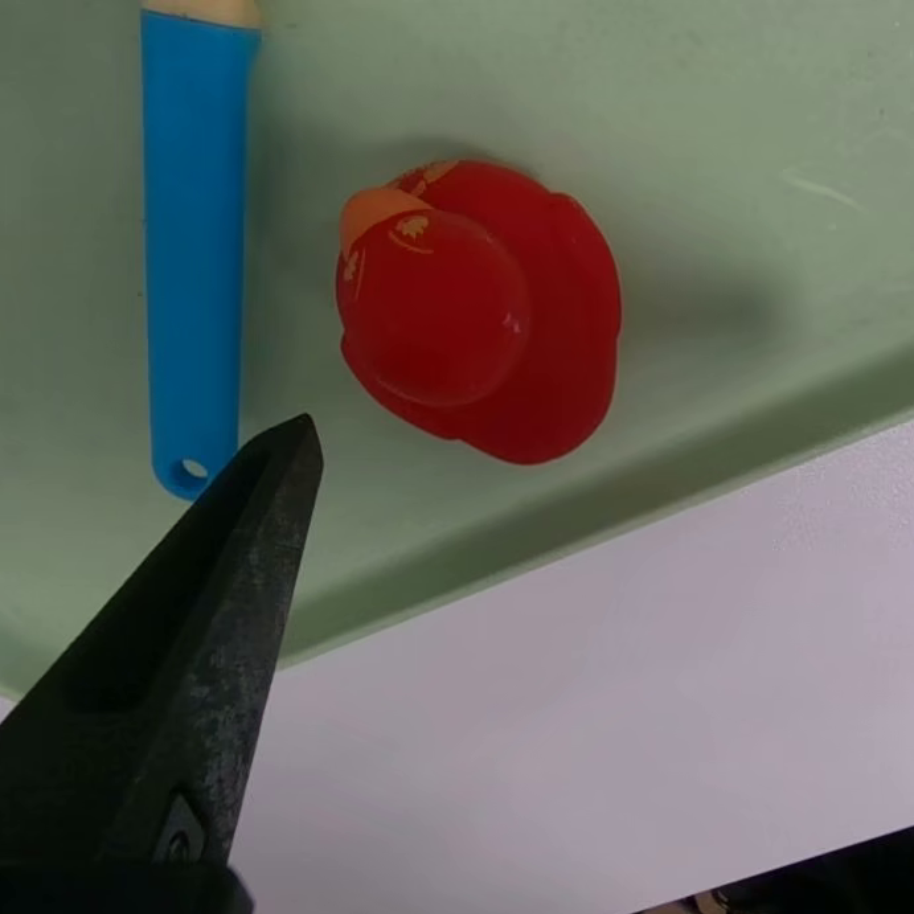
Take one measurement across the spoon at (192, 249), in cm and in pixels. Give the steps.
Physical size ~ 1.5 cm
Edge pixels: (143, 249), (244, 249)
Apparent size = 244 - 143 = 101 px
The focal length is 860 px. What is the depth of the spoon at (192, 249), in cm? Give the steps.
Distance from the camera = focal length * physical size / apparent size = 860 * 1.5 / 101 = 12.8 cm
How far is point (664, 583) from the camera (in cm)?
19.0
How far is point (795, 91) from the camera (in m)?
0.139
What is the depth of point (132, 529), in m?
0.174
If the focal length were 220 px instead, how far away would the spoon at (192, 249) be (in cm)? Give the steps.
Distance from the camera = focal length * physical size / apparent size = 220 * 1.5 / 101 = 3.3 cm
